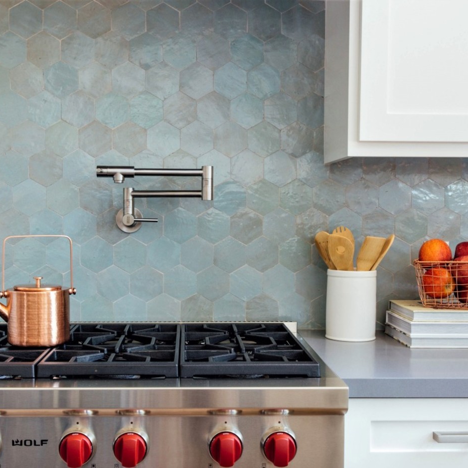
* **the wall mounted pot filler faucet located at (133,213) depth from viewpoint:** 2.1 m
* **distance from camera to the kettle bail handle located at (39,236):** 1.9 m
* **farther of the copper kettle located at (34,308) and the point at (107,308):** the point at (107,308)
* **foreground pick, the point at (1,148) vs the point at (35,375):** the point at (35,375)
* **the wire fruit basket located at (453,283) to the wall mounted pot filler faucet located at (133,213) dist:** 0.8 m
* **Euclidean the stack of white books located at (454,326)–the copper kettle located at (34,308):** 1.0 m
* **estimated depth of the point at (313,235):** 2.1 m
